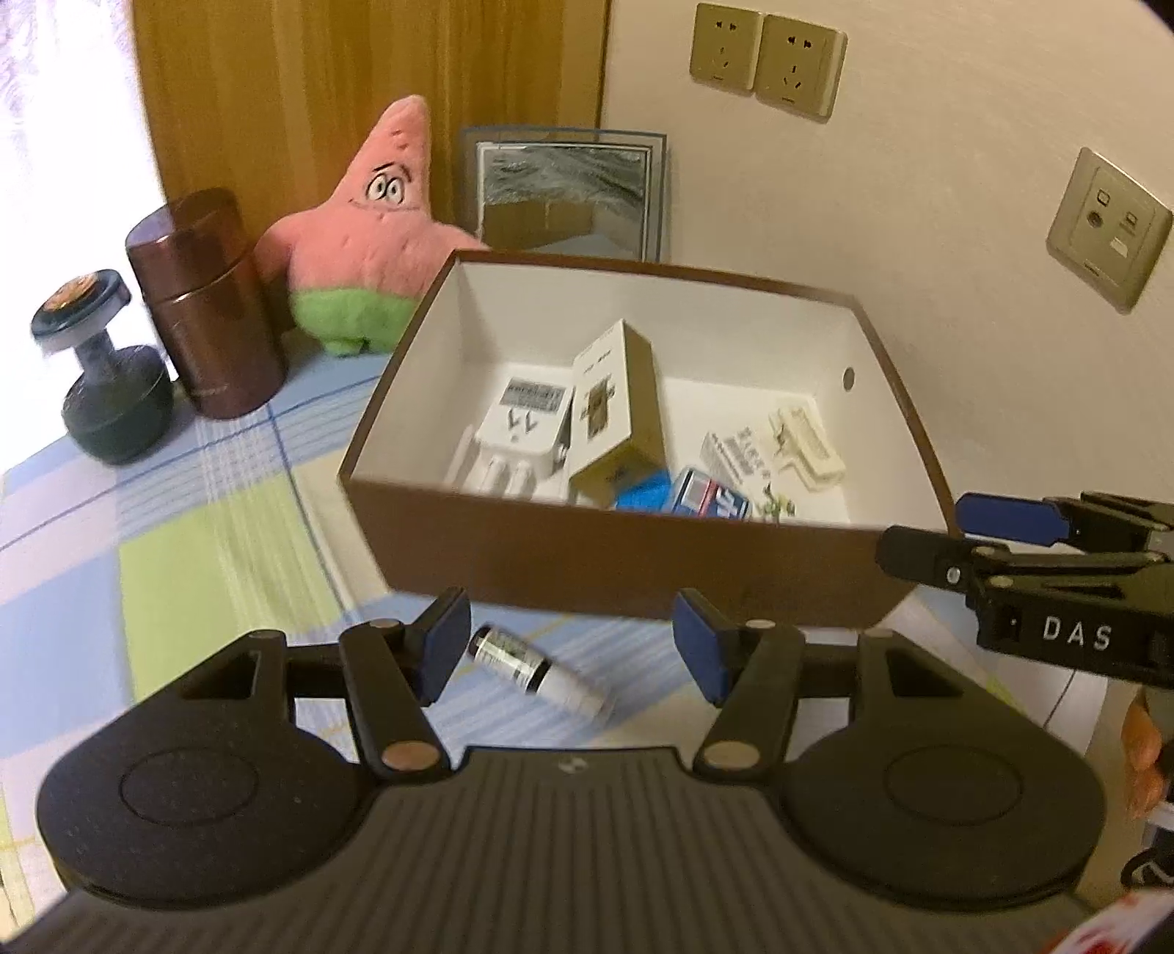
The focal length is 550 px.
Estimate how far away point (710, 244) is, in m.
0.553
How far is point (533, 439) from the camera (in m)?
0.393
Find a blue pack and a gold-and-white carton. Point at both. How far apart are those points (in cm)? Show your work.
Blue pack: at (712, 500), depth ≈ 35.5 cm
Gold-and-white carton: at (613, 410), depth ≈ 37.8 cm
Offset in the image plane ≈ 8.9 cm
Depth offset = 37.8 - 35.5 = 2.3 cm
Total distance = √(offset in the image plane² + depth offset²) = √(8.9² + 2.3²) = 9.2 cm
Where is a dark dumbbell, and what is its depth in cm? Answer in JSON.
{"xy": [102, 382], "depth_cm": 35.4}
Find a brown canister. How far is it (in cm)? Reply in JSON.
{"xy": [209, 309], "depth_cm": 36.9}
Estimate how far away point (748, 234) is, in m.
0.504
